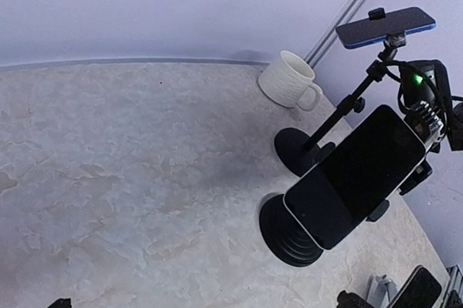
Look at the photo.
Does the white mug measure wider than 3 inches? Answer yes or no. yes
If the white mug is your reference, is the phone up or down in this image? down
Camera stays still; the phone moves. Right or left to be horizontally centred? left
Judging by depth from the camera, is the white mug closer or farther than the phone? farther
